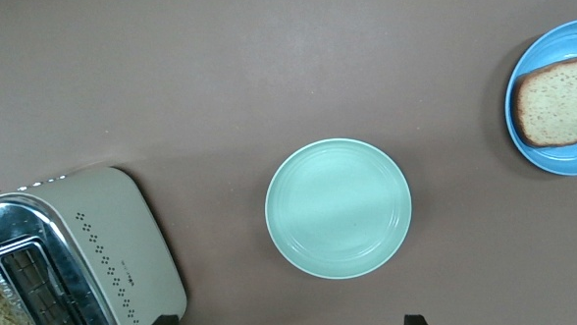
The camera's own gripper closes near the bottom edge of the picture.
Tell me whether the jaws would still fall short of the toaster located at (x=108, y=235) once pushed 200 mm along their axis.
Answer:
Yes
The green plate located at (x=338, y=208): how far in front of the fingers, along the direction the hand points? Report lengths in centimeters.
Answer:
Roughly 36.8 cm.
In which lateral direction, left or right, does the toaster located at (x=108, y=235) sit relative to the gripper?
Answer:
I'd say left.
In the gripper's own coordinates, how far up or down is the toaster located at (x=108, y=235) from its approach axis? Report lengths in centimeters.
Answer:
The gripper should go 2.3 cm down.
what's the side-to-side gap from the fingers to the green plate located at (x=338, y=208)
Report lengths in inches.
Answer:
Approximately 1.5 in to the right.
